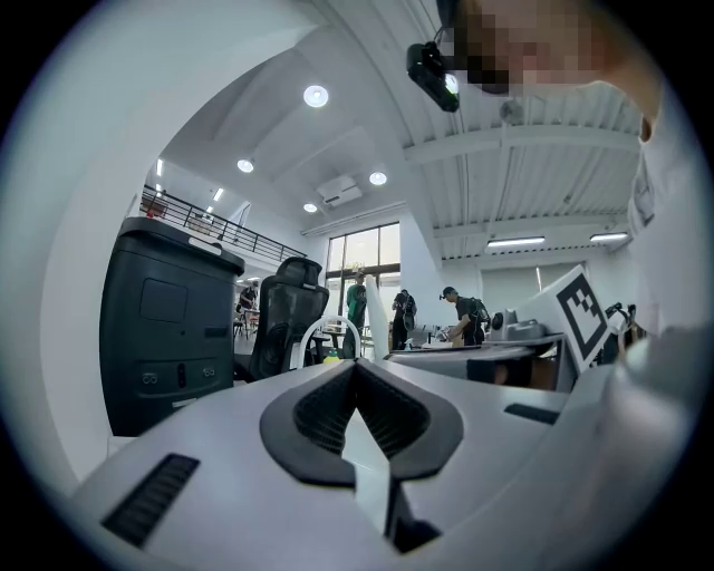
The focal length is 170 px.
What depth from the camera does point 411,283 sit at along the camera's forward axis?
492.8cm

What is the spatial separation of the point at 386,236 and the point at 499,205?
4059 mm

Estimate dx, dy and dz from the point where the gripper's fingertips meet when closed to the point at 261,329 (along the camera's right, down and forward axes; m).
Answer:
(-0.520, 0.207, 0.708)

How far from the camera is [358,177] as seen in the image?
4662mm

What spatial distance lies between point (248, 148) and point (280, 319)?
5.314 m

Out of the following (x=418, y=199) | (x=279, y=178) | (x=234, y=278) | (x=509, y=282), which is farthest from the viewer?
(x=279, y=178)

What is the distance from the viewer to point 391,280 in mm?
5527

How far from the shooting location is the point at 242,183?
15.033 ft

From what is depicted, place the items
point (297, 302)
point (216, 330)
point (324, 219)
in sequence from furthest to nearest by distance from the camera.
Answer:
point (324, 219) > point (297, 302) > point (216, 330)

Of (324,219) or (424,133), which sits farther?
(324,219)

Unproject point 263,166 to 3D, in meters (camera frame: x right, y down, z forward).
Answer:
(-2.807, -3.496, 4.125)

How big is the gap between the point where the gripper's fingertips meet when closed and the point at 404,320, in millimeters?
4126

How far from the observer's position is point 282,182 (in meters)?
4.844

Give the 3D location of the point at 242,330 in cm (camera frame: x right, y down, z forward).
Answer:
(-333.7, 144.8, 427.3)

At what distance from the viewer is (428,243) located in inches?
129.03

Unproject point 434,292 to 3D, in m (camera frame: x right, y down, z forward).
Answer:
(2.243, 0.323, 4.545)

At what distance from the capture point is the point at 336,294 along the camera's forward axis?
6419 millimetres

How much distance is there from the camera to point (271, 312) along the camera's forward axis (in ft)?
2.736

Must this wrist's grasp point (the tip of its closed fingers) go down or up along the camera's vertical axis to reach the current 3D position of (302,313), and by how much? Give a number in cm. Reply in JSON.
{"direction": "down", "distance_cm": 14.5}

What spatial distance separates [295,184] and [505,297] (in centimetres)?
730.6

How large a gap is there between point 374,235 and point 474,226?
389.5 centimetres

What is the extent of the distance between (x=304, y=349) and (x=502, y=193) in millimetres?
3128

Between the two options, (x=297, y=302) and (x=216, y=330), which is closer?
(x=216, y=330)

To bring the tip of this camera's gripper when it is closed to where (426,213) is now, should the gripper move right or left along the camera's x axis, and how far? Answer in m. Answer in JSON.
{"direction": "right", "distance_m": 1.059}

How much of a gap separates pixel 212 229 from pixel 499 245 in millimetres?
7999

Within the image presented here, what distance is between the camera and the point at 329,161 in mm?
4101

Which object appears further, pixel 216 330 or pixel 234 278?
pixel 234 278
